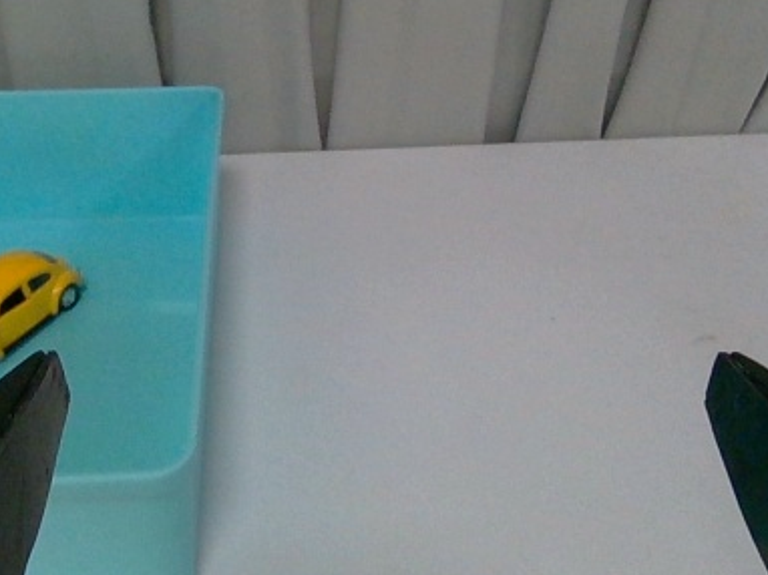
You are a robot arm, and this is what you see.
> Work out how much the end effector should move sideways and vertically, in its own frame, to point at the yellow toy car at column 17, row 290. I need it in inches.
left by 6.5 inches, down by 8.0 inches
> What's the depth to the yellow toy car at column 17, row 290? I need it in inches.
17.5 inches
